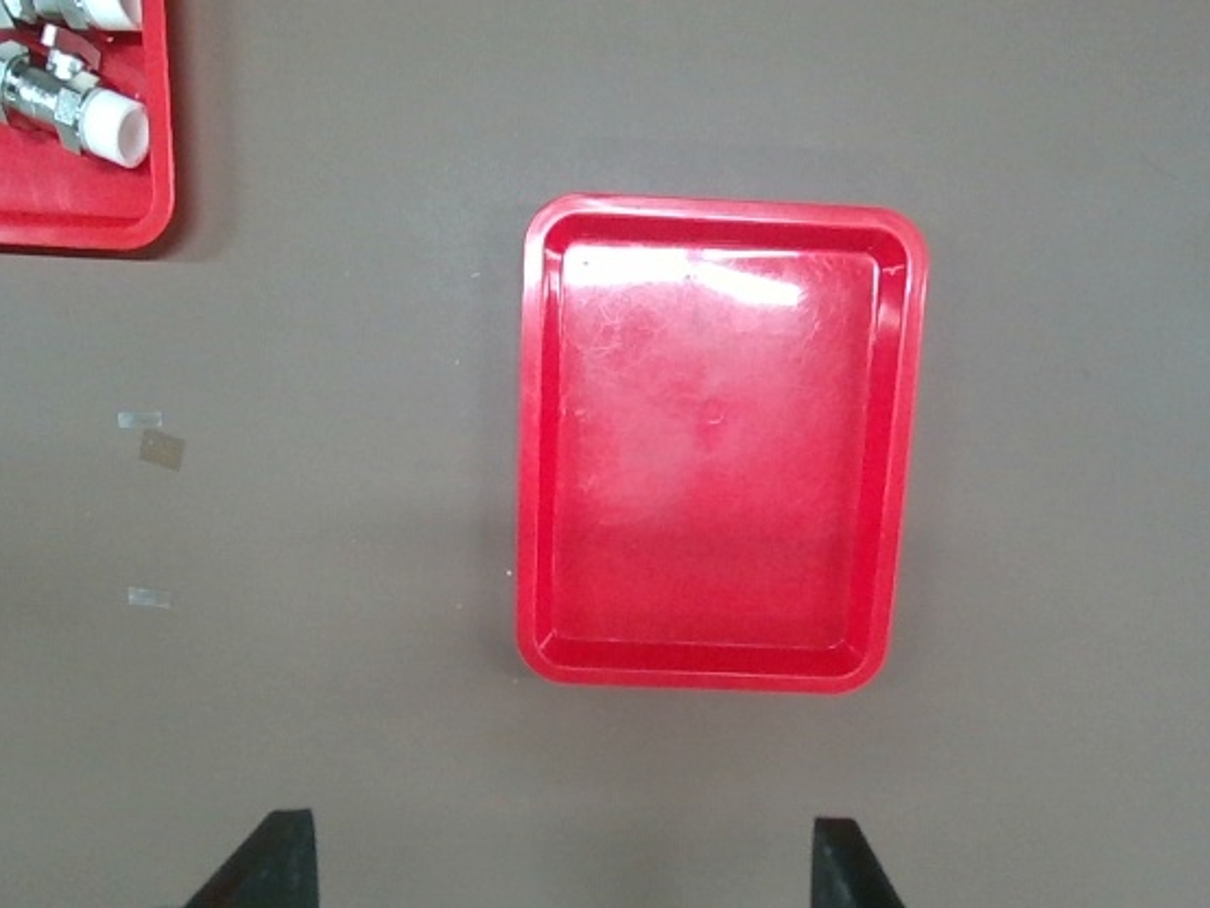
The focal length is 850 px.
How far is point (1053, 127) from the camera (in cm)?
56.0
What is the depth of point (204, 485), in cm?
60.2
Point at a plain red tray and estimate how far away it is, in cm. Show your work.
Position in the image: (721, 350)
Endpoints: (707, 686), (727, 202)
Size in pixels = sqrt((727 - 707)^2 + (686 - 202)^2) = 484 px
Real size ≈ 32.9 cm
Depth = focal length * real size / size in pixels = 850 * 32.9 / 484 = 57.8 cm
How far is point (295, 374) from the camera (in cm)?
58.7
